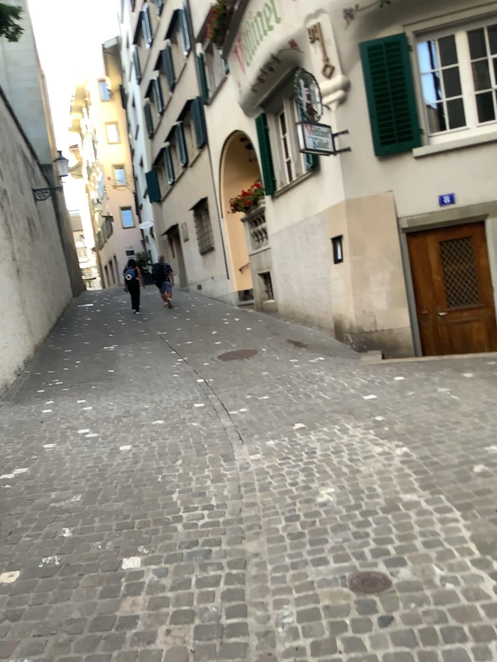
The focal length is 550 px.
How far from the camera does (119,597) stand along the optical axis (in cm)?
238

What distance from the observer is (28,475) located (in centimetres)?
412

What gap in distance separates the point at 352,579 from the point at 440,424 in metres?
2.29

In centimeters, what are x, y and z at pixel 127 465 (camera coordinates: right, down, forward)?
(-92, 108, 418)

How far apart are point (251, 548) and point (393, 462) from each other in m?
1.28

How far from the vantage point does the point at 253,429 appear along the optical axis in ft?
15.5

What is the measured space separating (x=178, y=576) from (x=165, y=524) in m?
0.57

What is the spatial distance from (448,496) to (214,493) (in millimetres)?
1383

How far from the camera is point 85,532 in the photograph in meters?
3.04

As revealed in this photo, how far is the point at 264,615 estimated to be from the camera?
2176mm

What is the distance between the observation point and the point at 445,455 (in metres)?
3.57

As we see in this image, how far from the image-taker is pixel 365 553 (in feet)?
8.12

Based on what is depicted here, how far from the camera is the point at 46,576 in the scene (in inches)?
102

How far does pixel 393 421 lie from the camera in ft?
14.7

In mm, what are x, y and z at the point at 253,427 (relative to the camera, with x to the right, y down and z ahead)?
(56, 902, 4809)

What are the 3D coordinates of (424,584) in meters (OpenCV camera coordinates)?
(0.70, 1.03, 2.17)
